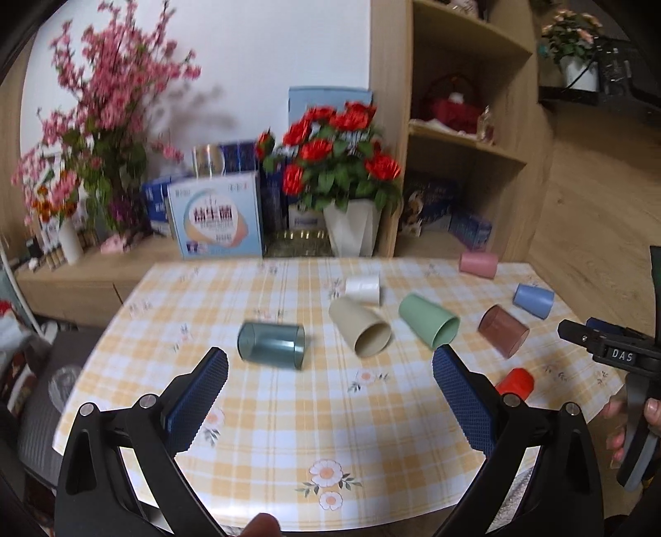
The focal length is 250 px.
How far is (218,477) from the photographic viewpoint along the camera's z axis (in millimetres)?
216

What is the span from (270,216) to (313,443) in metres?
0.710

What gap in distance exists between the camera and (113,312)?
2.237ft

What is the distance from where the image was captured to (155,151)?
0.702 meters

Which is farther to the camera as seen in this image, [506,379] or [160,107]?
[160,107]

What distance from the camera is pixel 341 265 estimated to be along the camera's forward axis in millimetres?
652

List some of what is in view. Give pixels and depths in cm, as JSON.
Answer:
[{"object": "grey-blue cup", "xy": [271, 344], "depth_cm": 34.7}, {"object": "red cup", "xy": [515, 382], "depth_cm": 26.7}]

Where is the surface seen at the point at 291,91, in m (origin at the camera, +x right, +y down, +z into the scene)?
(-0.122, -0.588, 0.657)

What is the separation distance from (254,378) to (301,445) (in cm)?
13.1

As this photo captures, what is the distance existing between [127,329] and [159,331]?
9.3 centimetres

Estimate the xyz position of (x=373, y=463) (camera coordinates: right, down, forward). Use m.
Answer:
(0.055, 0.235, 0.250)

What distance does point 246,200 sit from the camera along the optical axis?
0.652m

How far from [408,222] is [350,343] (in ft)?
1.974

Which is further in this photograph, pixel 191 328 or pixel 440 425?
pixel 191 328

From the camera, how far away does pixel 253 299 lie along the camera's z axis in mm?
523

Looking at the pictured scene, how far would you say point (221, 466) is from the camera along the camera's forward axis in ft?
0.753

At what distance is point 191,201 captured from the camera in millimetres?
631

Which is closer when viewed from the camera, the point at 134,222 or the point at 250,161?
the point at 250,161
